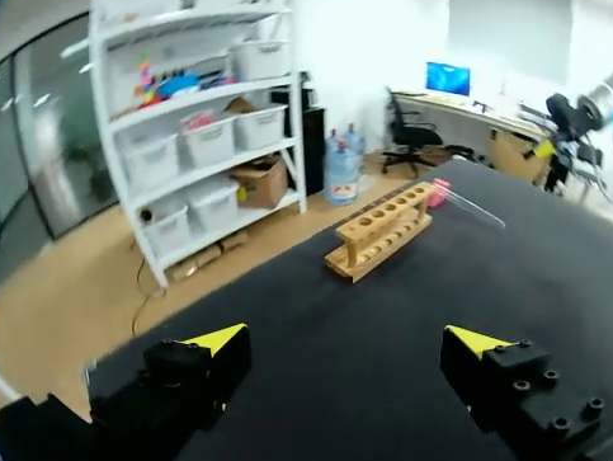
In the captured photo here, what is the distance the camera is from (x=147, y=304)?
4.562ft

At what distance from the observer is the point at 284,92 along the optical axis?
5.828ft

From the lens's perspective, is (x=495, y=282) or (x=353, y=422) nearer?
(x=353, y=422)

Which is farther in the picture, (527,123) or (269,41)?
(527,123)

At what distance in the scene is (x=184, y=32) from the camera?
4.195 feet

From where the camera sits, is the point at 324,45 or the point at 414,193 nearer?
the point at 414,193

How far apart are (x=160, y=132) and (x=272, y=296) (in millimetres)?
1461

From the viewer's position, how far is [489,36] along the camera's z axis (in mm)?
1671

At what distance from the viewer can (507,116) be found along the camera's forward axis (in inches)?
71.10

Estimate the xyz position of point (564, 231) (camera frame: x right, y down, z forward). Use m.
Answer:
(0.643, 0.002, 0.440)

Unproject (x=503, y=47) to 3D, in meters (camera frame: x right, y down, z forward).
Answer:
(1.841, -1.842, 1.621)

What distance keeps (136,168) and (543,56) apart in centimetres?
327.4

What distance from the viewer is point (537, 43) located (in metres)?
1.292

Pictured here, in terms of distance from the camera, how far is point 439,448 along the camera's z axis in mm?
183

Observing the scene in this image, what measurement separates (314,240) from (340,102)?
2.234 m

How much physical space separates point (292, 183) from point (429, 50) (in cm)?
229.8

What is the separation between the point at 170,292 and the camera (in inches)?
57.63

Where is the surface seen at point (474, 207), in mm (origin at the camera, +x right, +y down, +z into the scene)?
(405, -57, 559)

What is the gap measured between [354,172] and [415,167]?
966mm

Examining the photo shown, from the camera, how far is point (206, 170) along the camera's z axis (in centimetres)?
138.8

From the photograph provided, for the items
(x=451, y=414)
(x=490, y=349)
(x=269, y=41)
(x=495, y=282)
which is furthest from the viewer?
(x=269, y=41)

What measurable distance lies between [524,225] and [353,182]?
155.6cm

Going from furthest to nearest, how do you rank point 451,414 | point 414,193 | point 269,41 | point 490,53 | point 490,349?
1. point 490,53
2. point 269,41
3. point 414,193
4. point 451,414
5. point 490,349
